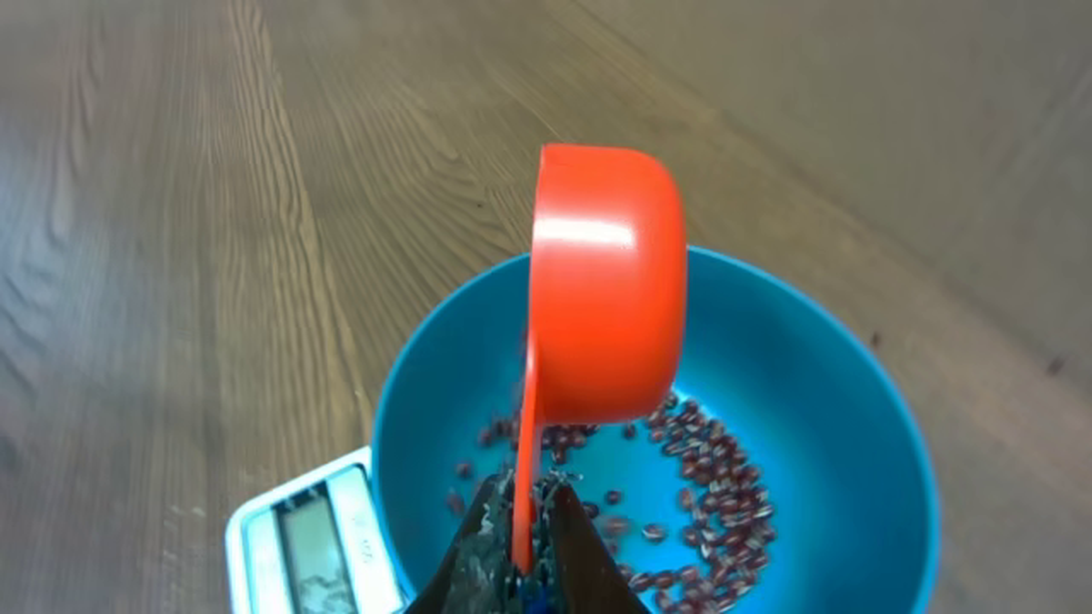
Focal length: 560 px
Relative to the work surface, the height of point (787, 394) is 7.0 cm.
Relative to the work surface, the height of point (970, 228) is 3.9 cm.
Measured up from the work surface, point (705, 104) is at 0.0 cm.
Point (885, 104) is 7.8 cm above the work surface.
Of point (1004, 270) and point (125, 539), point (125, 539) is lower.
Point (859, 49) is 10.1 cm above the work surface.
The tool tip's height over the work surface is 15.9 cm.
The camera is 25.2 cm above the work surface.
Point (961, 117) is 9.4 cm above the work surface.
